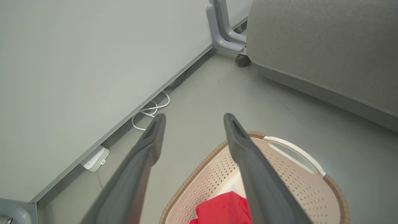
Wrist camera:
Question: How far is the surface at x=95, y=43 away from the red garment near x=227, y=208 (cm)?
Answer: It comes to 54.0 cm.

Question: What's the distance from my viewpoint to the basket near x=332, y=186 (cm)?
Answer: About 23.8 cm from the camera.

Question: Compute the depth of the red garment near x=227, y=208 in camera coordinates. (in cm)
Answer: Roughly 34.2 cm.

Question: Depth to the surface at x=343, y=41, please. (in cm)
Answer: About 29.5 cm from the camera.

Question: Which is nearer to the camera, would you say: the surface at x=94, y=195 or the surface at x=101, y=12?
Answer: The surface at x=101, y=12 is in front.

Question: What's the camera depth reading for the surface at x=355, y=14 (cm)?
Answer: It's roughly 26.0 cm from the lens.

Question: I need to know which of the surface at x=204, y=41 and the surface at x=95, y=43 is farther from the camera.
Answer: The surface at x=204, y=41 is deeper.

